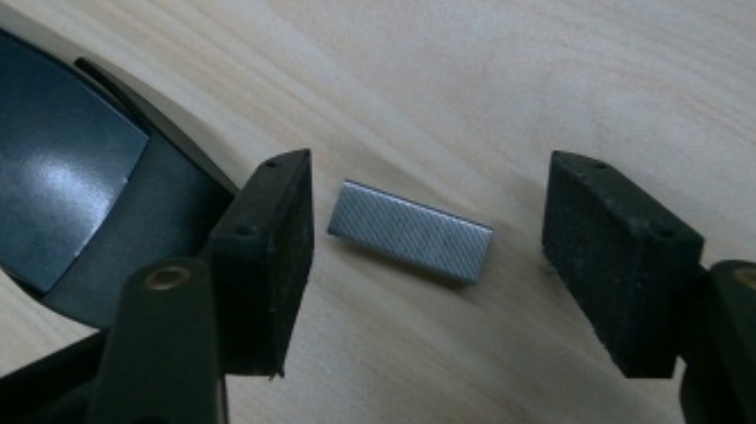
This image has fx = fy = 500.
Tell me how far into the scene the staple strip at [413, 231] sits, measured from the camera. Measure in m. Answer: About 0.106 meters from the camera.
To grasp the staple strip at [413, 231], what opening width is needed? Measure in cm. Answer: It's about 1.2 centimeters across.
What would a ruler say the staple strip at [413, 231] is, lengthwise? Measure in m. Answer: It measures roughly 0.033 meters.
